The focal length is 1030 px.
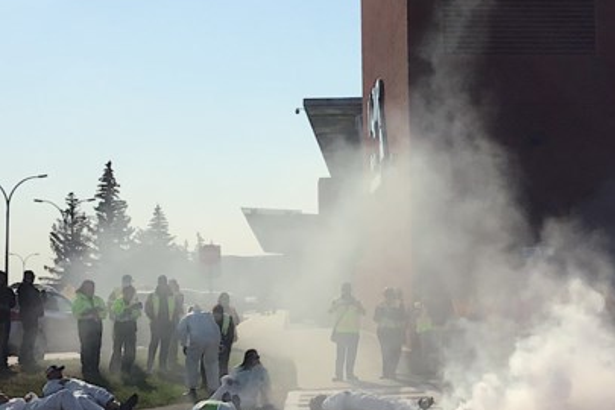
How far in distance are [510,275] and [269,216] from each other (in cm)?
3841

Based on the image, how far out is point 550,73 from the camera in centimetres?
2257

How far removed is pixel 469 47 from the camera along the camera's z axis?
902 inches

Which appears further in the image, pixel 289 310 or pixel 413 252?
pixel 289 310

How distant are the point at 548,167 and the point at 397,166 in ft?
13.0

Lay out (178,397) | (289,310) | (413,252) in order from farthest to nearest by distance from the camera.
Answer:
(289,310) > (413,252) > (178,397)

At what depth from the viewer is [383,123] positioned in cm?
2741

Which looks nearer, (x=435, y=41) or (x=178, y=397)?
(x=178, y=397)

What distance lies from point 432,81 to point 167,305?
766 centimetres

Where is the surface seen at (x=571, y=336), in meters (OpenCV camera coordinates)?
(3.10, 1.54, 11.80)

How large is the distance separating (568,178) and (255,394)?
32.3ft

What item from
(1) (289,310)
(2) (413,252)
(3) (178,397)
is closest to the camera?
(3) (178,397)

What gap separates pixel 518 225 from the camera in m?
22.1

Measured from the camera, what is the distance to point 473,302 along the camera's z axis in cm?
2039

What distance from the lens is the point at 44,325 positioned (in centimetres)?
2416

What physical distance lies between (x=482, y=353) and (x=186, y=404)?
5.16m

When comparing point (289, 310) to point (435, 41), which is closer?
point (435, 41)

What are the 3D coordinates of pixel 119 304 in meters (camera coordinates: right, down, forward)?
(-3.49, 1.87, 19.67)

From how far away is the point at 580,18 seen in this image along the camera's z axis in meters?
22.7

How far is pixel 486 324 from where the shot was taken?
60.4 feet

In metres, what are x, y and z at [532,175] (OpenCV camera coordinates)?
(4.94, -0.65, 22.24)

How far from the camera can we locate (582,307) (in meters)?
14.9

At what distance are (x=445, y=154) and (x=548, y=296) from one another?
16.2ft
